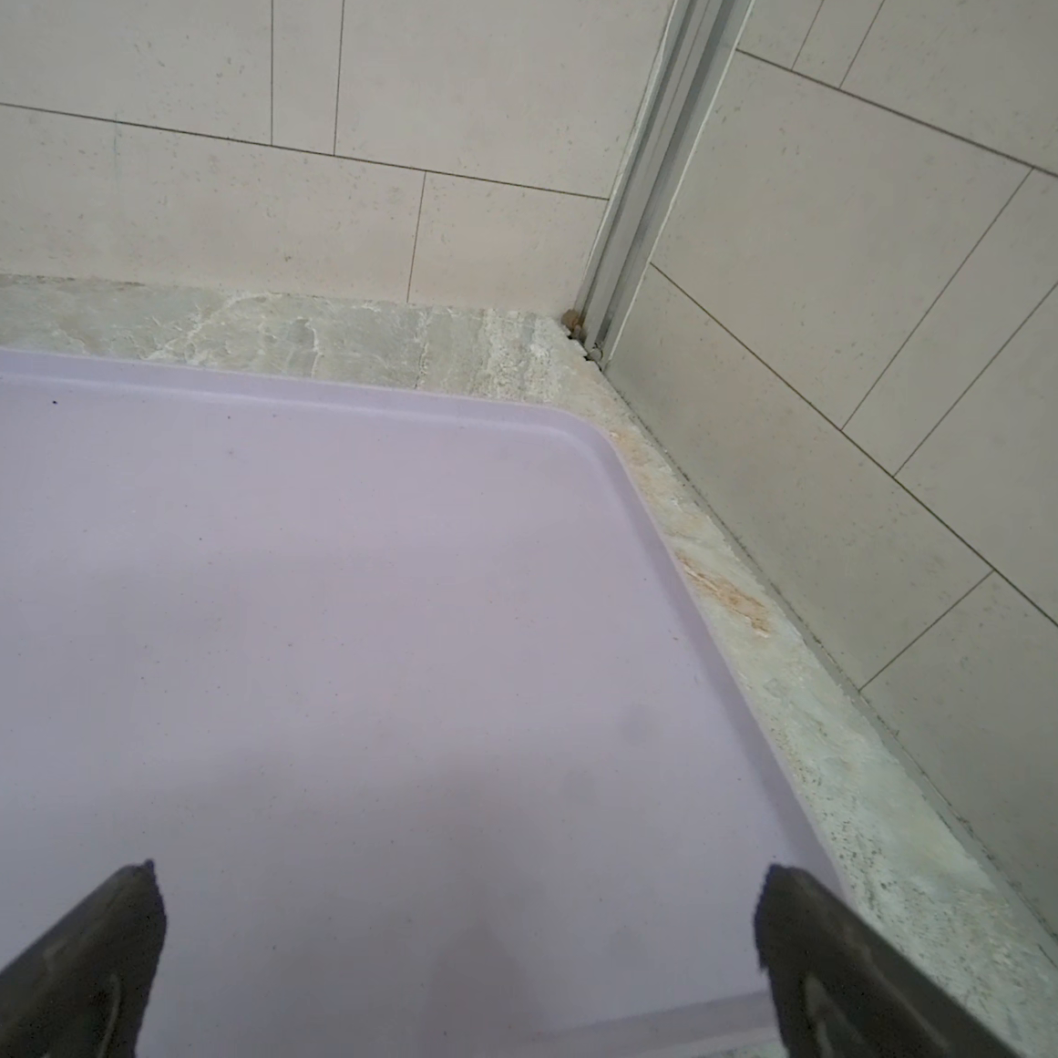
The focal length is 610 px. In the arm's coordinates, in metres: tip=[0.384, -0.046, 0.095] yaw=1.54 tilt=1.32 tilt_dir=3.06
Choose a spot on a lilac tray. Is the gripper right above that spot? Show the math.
Lilac tray: pixel (38, 619)
Going straight down, the gripper lands at: (384, 1044)
Gap right in the picture ≈ -0.121 m
Gap up in the picture ≈ 0.101 m
Picture right, in the arm's axes = (cos(yaw), sin(yaw)) = (cos(1.54), sin(1.54)) = (0.031, 1.000)
Picture up, in the arm's axes = (-sin(yaw), cos(yaw)) = (-1.000, 0.031)
Move = gap right · picture right + gap up · picture up = -0.121 · (0.031, 1.000) + 0.101 · (-1.000, 0.031) = (-0.105, -0.118) m
New position = tip + move = (0.384, -0.046) + (-0.105, -0.118) = (0.279, -0.164) m
Distance to move = √((-0.105)² + (-0.118)²) = 0.158 m
Lined up (within 0.02 m)? 0.158 ≥ 0.02, so no
